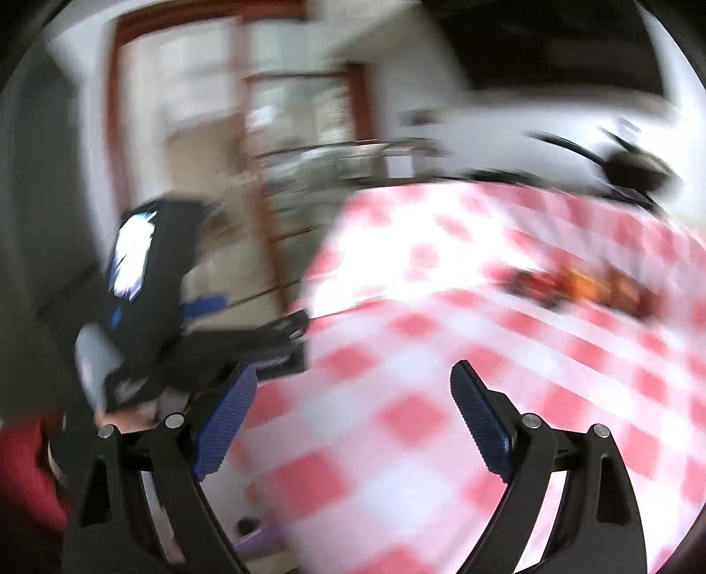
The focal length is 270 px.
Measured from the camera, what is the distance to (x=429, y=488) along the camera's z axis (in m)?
0.184

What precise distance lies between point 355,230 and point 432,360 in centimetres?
24.3

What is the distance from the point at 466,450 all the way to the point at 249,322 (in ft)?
6.188

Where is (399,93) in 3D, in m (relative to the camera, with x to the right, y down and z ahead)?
(0.274, -1.194, 1.301)

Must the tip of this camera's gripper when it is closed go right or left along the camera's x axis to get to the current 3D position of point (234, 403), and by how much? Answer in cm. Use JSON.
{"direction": "left", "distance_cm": 4.5}

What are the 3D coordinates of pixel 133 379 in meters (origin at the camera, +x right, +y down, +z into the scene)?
(-0.120, 0.047, 0.106)

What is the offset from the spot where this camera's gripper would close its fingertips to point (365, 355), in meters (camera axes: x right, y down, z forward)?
(0.014, 0.049, 0.239)

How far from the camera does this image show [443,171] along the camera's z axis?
3.642 ft

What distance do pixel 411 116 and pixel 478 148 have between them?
503mm

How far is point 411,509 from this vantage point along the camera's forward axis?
0.555 feet

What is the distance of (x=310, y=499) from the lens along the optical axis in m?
0.187

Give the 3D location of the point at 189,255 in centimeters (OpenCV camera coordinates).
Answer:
(-9.1, -2.0, 12.9)

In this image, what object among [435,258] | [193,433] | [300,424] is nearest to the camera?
[193,433]

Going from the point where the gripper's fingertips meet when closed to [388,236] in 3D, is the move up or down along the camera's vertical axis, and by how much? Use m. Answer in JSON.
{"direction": "up", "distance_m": 0.132}

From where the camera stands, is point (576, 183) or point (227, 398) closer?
point (227, 398)

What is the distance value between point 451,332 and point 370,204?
250mm

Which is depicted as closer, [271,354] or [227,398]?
[227,398]

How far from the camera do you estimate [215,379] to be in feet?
0.451

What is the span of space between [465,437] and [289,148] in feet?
5.335

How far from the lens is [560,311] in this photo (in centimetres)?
38.9

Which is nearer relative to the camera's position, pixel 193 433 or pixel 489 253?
pixel 193 433

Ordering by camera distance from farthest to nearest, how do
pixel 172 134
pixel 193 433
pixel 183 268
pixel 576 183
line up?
pixel 172 134, pixel 576 183, pixel 183 268, pixel 193 433

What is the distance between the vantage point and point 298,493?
192 mm

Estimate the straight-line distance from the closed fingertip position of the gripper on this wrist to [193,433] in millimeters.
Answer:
82

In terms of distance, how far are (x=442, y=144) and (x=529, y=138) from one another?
0.503m

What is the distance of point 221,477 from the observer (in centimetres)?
20.3

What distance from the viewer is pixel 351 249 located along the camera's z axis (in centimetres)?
45.0
